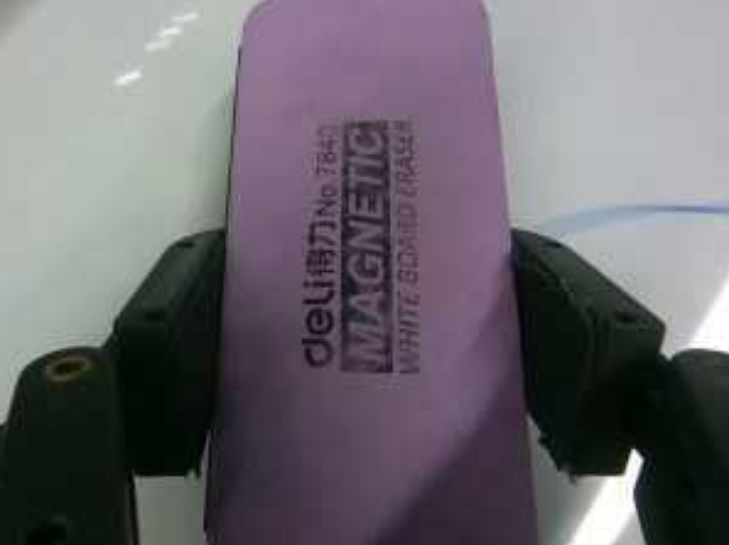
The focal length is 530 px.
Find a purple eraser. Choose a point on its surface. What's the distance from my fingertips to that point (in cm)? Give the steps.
Where the fingertips would meet: pixel (360, 283), depth ≈ 11.2 cm
Purple eraser: pixel (371, 445), depth ≈ 7.6 cm
Ahead = object depth - fingertip depth = 7.6 - 11.2 = -3.6 cm
Right of the fingertips ≈ -0.2 cm
Down from the fingertips ≈ 2.1 cm
Total distance = √(ahead² + right² + down²) = √((-3.6)² + (-0.2)² + 2.1²) = 4.2 cm
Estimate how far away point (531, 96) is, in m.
0.13
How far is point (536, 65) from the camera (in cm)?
13.5
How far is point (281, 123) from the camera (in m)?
0.09
